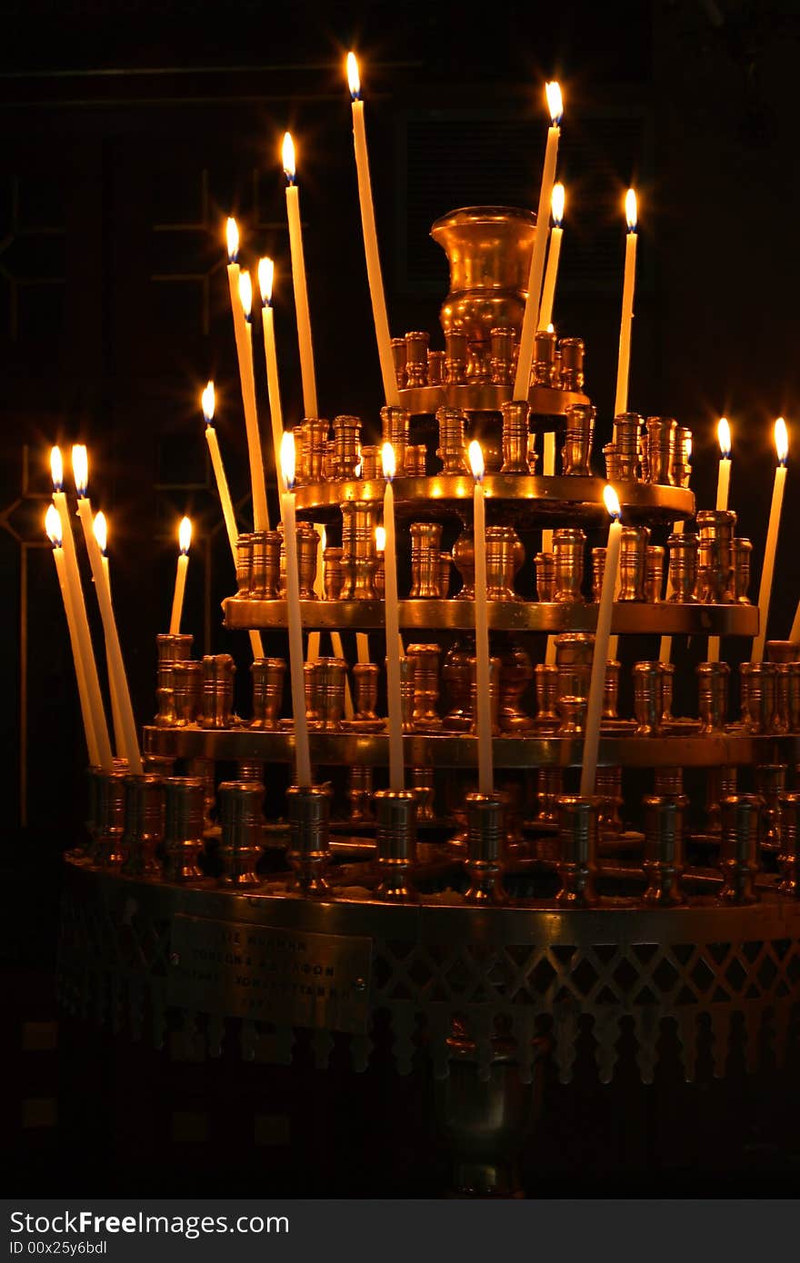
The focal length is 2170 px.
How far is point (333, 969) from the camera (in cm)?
119.4
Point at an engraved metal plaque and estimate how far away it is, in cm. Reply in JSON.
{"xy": [268, 974], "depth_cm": 121.0}
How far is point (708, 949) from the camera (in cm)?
120.3
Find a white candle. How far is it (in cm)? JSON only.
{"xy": [371, 238], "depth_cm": 141.8}
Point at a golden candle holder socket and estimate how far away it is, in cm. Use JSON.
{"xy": [395, 842], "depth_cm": 123.0}
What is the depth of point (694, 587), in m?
1.380
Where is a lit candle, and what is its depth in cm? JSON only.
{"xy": [294, 608], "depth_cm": 127.4}
